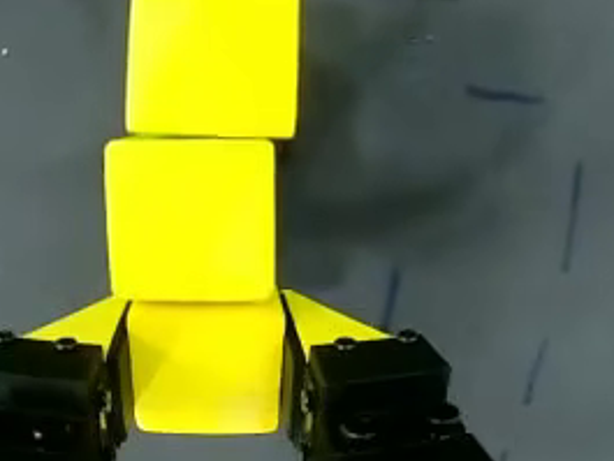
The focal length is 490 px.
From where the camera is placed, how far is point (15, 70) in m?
0.153

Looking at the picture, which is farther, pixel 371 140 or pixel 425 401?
pixel 371 140

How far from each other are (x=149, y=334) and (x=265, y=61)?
57 mm

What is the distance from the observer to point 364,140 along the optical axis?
0.579 ft

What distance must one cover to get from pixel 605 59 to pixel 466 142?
8.4 centimetres

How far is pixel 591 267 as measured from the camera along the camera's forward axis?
0.673 feet

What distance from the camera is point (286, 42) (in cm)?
8.2

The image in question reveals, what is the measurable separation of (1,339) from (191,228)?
39mm

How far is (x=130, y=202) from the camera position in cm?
8.3

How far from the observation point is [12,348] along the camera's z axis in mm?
68

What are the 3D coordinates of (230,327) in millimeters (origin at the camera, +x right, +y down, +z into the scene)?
(-14, 19, 93)

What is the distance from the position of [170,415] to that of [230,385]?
1.5cm

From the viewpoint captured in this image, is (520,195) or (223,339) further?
(520,195)

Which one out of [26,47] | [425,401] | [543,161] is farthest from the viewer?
[543,161]

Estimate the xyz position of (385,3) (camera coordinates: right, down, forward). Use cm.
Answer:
(3.1, -8.1, 16.5)

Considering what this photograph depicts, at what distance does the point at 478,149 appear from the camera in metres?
0.183

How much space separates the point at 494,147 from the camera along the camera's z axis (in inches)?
7.24

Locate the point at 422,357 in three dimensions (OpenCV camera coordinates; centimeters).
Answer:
(1.9, 2.2, 7.8)

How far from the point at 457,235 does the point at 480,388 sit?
0.078m

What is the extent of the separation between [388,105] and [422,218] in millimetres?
46

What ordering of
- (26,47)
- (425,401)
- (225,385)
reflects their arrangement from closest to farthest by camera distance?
(425,401), (225,385), (26,47)

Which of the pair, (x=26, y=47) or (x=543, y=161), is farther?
(x=543, y=161)

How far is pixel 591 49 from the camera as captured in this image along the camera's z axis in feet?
0.592
